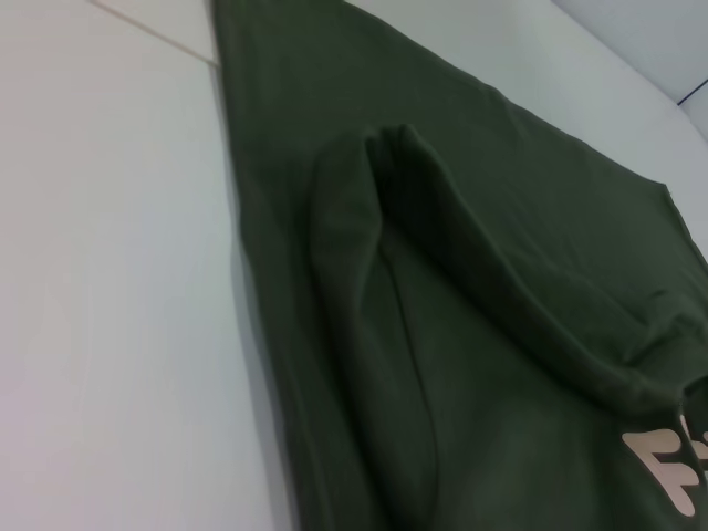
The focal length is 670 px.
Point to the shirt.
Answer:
[498, 278]

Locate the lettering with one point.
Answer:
[664,465]

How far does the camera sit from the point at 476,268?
323 mm

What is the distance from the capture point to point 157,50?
11.91 inches

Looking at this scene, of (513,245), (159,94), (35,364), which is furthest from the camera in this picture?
(513,245)

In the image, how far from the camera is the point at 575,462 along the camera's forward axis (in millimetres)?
303

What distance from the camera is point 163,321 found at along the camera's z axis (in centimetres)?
21.4

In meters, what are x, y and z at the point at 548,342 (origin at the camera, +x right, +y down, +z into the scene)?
(0.098, 0.035, 0.328)

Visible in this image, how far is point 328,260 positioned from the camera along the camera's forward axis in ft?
0.894

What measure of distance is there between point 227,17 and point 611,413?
28.1 centimetres

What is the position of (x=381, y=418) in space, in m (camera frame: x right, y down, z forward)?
(0.012, 0.053, 0.238)

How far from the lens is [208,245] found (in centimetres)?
24.7

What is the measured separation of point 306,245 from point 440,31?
358 mm

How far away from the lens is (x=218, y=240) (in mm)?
252

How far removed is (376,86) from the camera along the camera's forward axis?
16.46 inches

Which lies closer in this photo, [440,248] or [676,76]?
[440,248]

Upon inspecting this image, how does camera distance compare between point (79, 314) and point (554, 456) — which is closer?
point (79, 314)

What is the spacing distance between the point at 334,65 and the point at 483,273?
0.161m

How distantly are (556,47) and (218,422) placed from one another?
73.1cm
